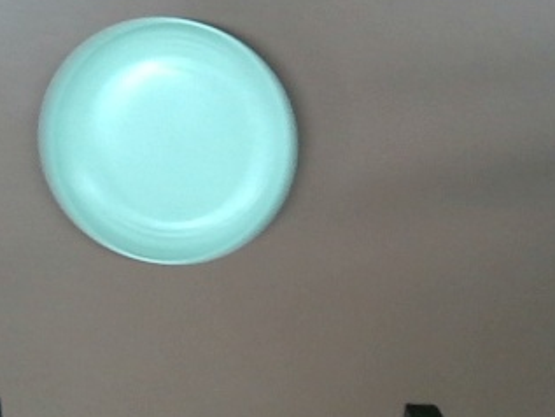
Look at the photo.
Looking at the mint plate, how wide is it?
(a) 34.6 cm (b) 20.7 cm (c) 12.3 cm (d) 7.4 cm
b

i need the depth for the mint plate
(a) 234.2 cm (b) 56.3 cm (c) 114.9 cm (d) 27.6 cm
b

